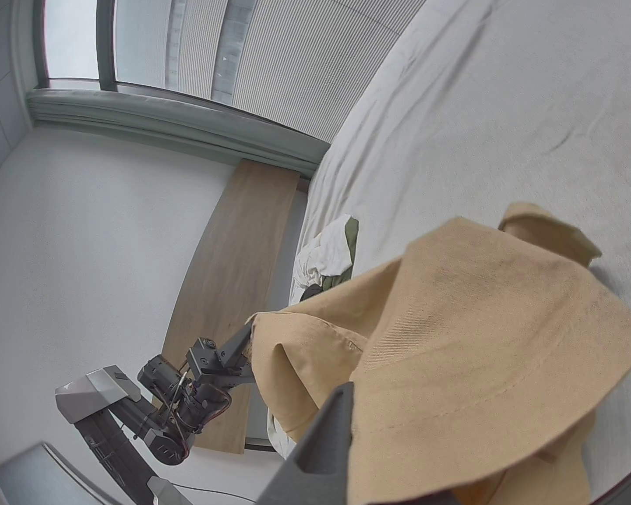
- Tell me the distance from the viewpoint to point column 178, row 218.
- 115.4 cm
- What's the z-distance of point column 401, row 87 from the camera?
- 46.6 cm
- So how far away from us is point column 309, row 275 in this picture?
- 60.5 cm
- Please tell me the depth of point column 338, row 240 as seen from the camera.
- 52.1 cm
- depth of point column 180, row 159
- 134.9 cm
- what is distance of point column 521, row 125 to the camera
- 14.9 cm
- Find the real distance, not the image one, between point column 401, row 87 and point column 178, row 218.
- 118.8 cm
